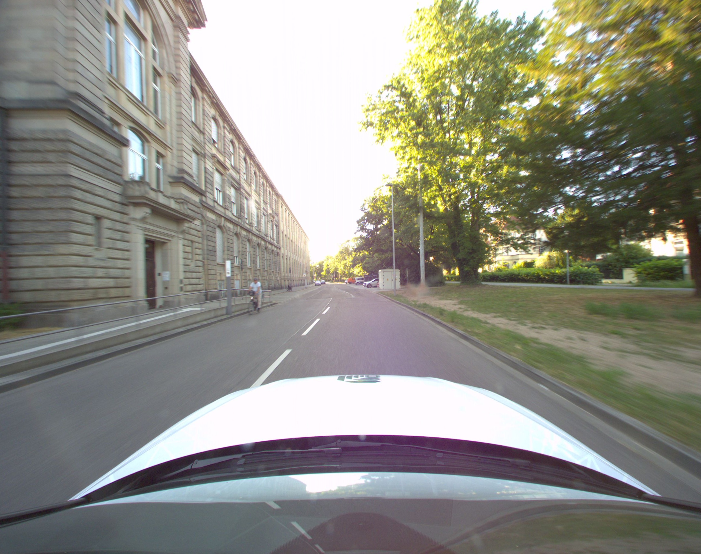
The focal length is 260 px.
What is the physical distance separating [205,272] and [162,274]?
5.97 meters

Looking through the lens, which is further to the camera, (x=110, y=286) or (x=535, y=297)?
(x=535, y=297)

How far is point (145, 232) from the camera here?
11.1 metres

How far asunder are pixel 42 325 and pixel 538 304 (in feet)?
54.6

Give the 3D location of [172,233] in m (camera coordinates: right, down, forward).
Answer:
(-8.82, -1.98, 12.67)

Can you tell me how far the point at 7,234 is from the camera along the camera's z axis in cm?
769

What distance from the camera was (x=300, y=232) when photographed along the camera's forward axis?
7005 cm

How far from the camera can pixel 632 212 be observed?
24.1 feet

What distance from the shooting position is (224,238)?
72.2ft

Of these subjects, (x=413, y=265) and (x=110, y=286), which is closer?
(x=110, y=286)

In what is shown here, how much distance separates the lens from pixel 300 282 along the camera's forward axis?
66.3 m

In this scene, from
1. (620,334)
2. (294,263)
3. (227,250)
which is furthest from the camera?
(294,263)

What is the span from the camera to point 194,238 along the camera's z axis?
15.0 metres

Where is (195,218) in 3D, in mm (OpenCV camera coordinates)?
(-8308, -2902, 13599)

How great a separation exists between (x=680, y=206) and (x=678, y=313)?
268 cm

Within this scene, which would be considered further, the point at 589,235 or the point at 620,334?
the point at 589,235

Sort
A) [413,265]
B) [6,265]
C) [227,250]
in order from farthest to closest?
[413,265] → [227,250] → [6,265]

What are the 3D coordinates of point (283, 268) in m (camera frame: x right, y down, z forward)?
(-12.75, -1.23, 46.54)

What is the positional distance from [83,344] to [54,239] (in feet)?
15.2

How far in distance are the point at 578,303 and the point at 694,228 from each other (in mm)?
5055

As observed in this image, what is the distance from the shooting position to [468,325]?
7.43 meters

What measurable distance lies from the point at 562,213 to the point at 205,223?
21.0m

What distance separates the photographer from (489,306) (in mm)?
10808
